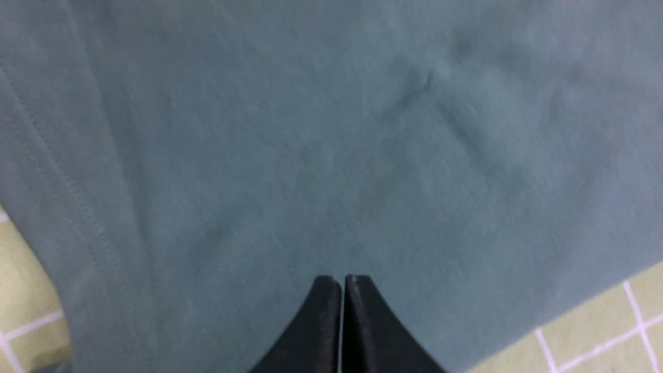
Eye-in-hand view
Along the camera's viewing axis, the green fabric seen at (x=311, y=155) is 18 centimeters out.
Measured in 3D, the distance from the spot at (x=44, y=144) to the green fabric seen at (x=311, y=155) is 9 centimeters.
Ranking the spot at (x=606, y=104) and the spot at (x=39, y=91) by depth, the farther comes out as the spot at (x=606, y=104).
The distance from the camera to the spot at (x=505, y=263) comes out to 20 centimeters.
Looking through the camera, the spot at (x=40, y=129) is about 16 centimeters away.
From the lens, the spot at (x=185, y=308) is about 18 centimeters away.
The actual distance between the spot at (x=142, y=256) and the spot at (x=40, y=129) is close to 6 centimeters.
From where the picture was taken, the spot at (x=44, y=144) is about 16 centimeters away.
